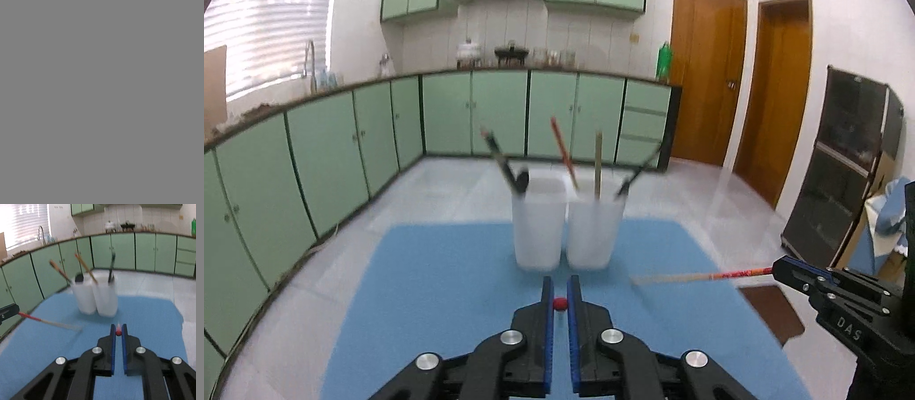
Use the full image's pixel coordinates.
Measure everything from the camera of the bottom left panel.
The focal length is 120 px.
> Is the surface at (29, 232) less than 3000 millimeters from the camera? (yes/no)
yes
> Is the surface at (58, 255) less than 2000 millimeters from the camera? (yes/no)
yes
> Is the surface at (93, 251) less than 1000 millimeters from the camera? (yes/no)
no
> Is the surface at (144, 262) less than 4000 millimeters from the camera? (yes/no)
yes
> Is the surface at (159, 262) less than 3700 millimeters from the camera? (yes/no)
yes
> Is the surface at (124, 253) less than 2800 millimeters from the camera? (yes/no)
yes
